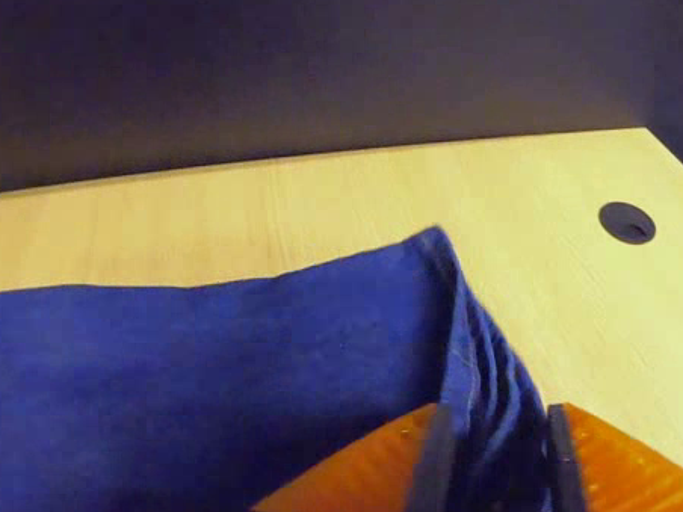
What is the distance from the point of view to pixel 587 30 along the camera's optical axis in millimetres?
291

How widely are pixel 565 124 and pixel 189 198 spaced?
0.357 meters

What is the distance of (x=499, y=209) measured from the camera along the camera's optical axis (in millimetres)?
377

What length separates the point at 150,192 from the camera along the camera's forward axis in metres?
0.393

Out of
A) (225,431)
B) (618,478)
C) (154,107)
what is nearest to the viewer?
(618,478)

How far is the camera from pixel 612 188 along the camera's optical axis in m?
0.388

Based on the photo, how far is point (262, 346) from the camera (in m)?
0.257

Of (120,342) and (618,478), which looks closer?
(618,478)

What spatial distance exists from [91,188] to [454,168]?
333 millimetres

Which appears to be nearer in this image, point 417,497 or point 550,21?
point 417,497

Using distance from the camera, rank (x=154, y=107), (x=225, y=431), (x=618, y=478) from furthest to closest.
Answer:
(x=154, y=107), (x=225, y=431), (x=618, y=478)

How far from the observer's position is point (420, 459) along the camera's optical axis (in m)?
0.109

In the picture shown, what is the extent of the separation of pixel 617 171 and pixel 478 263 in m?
0.200

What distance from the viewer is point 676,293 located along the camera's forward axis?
31.3cm

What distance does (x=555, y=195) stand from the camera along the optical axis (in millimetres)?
384

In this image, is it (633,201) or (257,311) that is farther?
(633,201)

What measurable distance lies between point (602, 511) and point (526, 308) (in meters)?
0.254

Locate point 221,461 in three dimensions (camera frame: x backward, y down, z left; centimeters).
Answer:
(-20.4, 10.7, 6.3)

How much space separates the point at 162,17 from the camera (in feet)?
0.786

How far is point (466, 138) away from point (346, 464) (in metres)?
0.378

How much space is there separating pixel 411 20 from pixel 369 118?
110 millimetres

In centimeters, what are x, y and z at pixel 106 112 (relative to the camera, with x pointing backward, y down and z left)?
(-30.6, -10.3, 17.7)

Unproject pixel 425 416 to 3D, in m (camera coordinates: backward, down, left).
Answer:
(-0.137, 0.055, -0.022)
